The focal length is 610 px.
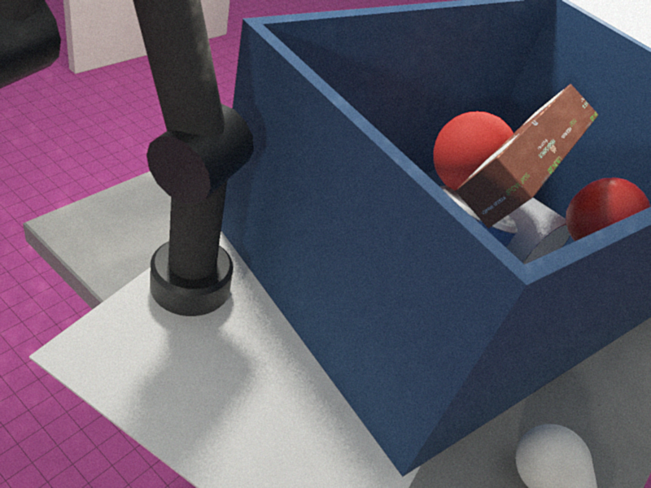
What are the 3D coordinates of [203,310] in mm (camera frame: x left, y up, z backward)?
(105, -57, -522)

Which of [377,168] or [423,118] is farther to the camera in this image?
[423,118]

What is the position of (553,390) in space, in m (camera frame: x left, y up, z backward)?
(-0.209, -0.135, -0.556)

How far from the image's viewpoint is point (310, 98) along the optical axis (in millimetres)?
423

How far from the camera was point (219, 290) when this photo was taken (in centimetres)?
51.7

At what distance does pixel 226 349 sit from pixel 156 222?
0.17 metres

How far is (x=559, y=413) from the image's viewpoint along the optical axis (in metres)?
0.54

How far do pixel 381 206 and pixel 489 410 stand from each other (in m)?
0.20

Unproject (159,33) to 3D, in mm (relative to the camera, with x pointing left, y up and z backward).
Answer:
(104, 131, -378)

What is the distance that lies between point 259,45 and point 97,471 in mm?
886

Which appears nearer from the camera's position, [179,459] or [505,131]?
[179,459]

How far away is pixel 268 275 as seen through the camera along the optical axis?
55.2 cm

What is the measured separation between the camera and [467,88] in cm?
68.6

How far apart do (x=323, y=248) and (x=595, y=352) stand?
31.5 cm

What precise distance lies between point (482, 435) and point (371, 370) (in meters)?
0.13

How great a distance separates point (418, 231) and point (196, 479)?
0.772 feet

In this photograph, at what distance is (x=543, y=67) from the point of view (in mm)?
704

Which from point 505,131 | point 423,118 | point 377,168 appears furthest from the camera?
point 423,118

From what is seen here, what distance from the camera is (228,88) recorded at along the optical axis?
6.756 feet

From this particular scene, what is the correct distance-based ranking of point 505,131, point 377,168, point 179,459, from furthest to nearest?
point 505,131 → point 179,459 → point 377,168

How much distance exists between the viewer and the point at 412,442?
1.435 feet

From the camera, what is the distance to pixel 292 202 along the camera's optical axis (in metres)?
0.48
